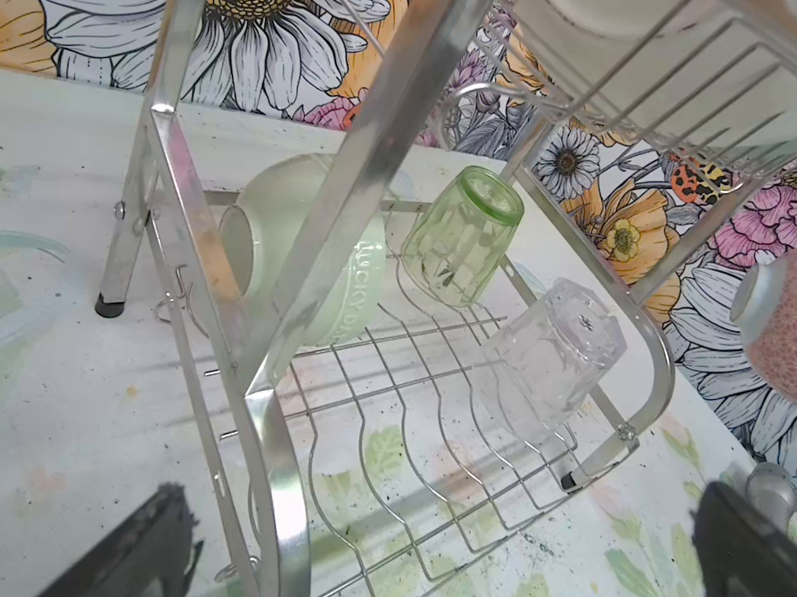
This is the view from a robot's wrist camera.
Give me a length estimate for the green tumbler.
1. 0.112 m
2. 0.062 m
Answer: 1
Am I right that the green tumbler is wider than 0.049 m?
1. No
2. Yes
Answer: 2
Estimate the distance from the camera to the dish rack.
1. 0.380 m
2. 0.219 m
Answer: 1
